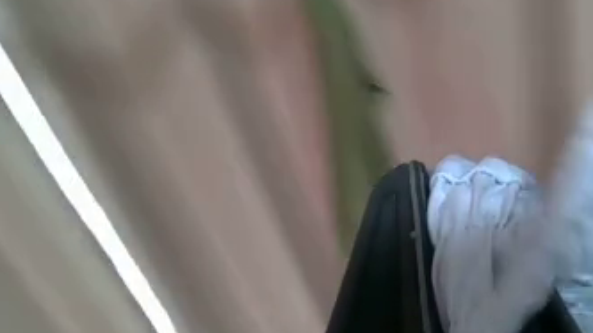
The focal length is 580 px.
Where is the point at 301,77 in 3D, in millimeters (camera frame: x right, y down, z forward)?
(11, -108, 728)

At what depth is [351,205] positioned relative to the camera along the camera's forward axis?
850 mm

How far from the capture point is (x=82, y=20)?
61.5 cm

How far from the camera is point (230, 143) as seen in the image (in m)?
0.73

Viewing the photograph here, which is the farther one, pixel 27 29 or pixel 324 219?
pixel 324 219

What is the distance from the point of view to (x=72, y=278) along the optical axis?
0.72m

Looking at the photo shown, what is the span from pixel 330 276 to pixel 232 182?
0.23 m

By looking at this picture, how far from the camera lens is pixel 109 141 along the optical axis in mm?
668

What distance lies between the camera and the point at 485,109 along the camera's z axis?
2.673 ft

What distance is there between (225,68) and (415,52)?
0.794ft

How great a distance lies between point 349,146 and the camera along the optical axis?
0.80 m

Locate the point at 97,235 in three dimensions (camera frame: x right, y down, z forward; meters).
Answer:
(-0.228, 0.083, 0.719)

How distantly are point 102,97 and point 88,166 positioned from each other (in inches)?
3.20

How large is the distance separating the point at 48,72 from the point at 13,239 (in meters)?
0.20

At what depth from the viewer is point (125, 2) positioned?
0.62 meters

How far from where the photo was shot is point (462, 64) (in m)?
0.77

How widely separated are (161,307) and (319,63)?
382 millimetres

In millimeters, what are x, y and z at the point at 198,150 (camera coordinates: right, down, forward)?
(-111, -18, 717)

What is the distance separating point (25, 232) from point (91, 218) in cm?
6.7
